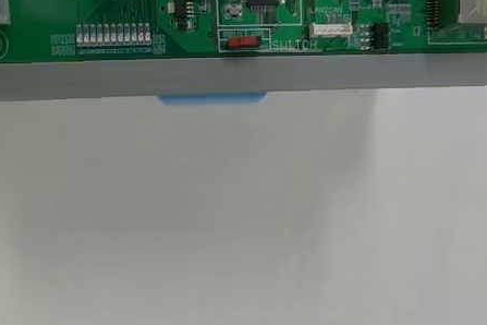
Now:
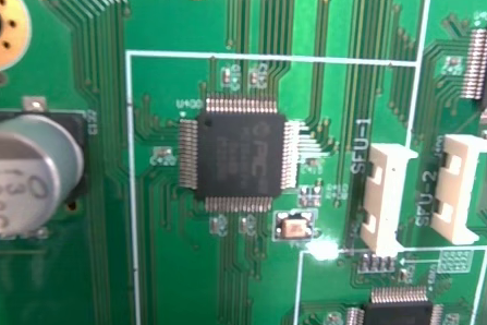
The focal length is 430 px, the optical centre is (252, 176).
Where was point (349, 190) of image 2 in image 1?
out of view
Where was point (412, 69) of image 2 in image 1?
out of view
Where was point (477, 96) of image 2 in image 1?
out of view
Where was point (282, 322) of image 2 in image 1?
out of view
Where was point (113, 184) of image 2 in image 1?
out of view
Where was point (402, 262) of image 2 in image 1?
out of view
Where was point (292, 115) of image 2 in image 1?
out of view
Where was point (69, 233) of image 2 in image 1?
out of view
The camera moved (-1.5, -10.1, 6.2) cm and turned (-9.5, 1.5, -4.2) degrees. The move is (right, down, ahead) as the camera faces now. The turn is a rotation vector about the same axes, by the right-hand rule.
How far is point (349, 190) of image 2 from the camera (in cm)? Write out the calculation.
In image 1: out of view, so can't triangulate
Estimated depth ~ 5.3 cm
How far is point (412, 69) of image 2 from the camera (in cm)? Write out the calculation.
In image 1: out of view, so can't triangulate
Estimated depth ~ 5.0 cm
